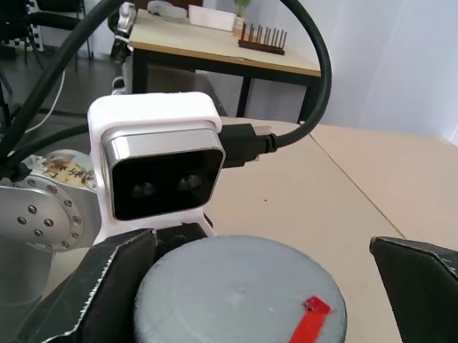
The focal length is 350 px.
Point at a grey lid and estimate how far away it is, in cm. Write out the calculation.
Position in the image: (220, 312)
Opposite edges: (136, 300), (345, 326)
Size in pixels = sqrt((345 - 136)^2 + (326 - 300)^2) = 211 px
Physical size: about 4.5 cm
Distance from the camera = focal length * physical size / size in pixels = 350 * 4.5 / 211 = 7.5 cm
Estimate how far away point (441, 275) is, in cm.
7.2
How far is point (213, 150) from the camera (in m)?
0.129
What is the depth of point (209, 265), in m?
0.084
